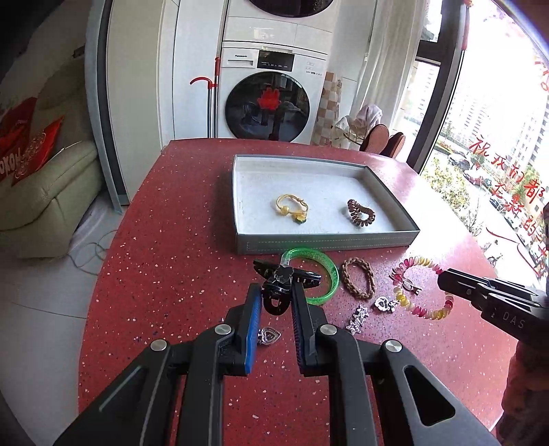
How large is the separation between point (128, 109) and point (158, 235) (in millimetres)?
829

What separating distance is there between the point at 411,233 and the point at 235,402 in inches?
12.78

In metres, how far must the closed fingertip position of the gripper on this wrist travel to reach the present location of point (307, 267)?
0.133

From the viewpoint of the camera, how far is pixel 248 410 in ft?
0.447

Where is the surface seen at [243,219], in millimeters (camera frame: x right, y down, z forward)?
(-47, -21, 297)

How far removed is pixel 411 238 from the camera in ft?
0.976

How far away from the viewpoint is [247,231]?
28.2 centimetres

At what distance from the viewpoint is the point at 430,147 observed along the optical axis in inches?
34.42

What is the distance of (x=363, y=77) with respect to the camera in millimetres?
970

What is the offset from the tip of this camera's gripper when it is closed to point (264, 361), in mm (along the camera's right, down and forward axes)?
(-11, 83, 42)

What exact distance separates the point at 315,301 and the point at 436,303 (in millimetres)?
199

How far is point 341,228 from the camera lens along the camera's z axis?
1.019ft

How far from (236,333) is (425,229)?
0.433 meters

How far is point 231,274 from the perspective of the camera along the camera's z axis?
0.236m

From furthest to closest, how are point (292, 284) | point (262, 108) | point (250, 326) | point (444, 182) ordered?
point (444, 182) → point (262, 108) → point (292, 284) → point (250, 326)

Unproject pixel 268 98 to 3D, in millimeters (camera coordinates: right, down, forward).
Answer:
(-44, -759, 1007)

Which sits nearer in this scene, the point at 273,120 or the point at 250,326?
the point at 250,326

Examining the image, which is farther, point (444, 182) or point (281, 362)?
point (444, 182)

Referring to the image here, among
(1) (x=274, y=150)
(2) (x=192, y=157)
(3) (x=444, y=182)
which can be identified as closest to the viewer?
(2) (x=192, y=157)

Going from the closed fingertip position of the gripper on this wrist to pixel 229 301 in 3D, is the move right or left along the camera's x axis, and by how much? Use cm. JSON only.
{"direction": "left", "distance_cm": 5.0}

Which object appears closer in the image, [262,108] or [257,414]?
[257,414]

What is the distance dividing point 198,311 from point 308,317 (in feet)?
0.504

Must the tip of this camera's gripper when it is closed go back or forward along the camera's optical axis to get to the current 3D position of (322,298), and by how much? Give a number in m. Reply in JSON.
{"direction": "forward", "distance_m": 0.082}

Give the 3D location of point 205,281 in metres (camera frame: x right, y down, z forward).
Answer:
(-0.080, 0.052, 0.224)

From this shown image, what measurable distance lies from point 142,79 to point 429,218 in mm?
1106

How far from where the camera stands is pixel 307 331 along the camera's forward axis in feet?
0.250

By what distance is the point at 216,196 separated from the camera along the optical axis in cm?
33.2
